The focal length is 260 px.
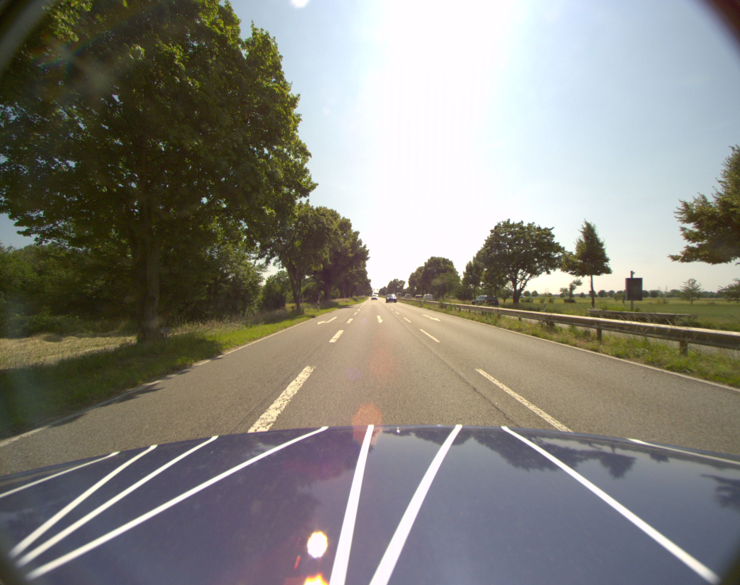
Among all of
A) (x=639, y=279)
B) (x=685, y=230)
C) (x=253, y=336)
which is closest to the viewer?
(x=253, y=336)

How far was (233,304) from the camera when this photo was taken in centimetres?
2516

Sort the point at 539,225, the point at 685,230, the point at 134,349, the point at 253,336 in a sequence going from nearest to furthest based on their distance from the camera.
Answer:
the point at 134,349
the point at 253,336
the point at 685,230
the point at 539,225

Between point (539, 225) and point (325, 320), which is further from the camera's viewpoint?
point (539, 225)

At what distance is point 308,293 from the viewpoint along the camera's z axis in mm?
62828

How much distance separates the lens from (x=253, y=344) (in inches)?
366

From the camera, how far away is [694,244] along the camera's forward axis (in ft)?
53.0

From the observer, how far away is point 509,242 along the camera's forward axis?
3724 cm

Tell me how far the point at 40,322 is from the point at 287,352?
23.0 metres

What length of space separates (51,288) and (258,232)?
93.1 feet

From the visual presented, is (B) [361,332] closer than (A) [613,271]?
Yes

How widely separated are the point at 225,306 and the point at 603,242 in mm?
36721

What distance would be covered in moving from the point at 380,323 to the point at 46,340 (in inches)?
815

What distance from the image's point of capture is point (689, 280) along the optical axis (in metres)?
66.7

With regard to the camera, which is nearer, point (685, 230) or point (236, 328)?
point (236, 328)

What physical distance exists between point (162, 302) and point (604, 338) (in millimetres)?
14682

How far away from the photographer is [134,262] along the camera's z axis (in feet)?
30.4

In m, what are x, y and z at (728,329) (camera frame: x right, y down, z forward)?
(18.67, 1.78, 13.58)

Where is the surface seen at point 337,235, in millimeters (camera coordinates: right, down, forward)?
(-2914, -5191, 22604)

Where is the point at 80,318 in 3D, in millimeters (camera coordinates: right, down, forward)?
(-24384, 1903, 21795)

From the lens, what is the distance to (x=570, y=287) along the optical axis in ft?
235

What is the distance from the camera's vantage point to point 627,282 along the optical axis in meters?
16.7

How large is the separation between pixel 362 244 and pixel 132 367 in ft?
110
